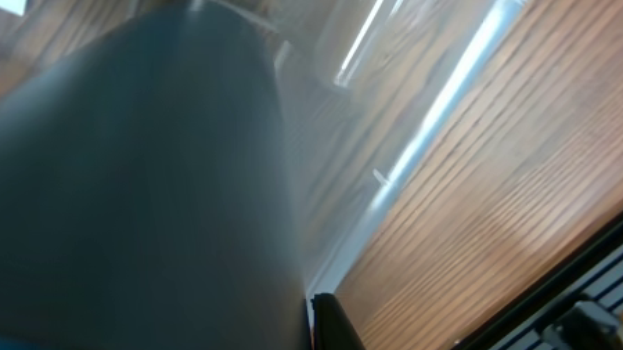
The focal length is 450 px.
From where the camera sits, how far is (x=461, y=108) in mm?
260

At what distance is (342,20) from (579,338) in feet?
0.942

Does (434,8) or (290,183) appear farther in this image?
(290,183)

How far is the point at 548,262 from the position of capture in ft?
1.105

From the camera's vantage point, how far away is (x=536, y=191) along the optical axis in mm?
300

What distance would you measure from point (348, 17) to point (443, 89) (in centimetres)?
7.0

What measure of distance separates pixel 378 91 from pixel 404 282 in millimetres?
153

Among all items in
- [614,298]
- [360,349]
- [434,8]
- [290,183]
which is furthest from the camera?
[614,298]

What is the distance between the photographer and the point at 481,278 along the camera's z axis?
1.108ft

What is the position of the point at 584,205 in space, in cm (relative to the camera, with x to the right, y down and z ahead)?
(18.9, 2.1, 31.2)

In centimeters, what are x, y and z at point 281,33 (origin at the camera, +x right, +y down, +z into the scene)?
(-1.5, -7.1, 22.3)

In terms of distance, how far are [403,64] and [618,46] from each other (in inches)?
4.94

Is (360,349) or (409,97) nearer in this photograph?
(360,349)

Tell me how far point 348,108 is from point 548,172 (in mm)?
145

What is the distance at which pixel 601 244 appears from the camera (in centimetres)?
32.1

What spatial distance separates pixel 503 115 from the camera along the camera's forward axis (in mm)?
266

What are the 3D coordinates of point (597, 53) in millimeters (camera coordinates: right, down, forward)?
(162, -69, 251)

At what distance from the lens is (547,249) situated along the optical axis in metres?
0.330

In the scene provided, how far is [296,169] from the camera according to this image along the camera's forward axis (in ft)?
0.880

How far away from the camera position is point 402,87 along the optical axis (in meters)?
0.248

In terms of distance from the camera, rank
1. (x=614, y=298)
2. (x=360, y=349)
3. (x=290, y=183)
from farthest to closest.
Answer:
(x=614, y=298)
(x=290, y=183)
(x=360, y=349)

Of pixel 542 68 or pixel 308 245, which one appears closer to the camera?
pixel 542 68

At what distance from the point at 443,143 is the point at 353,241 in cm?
8.8
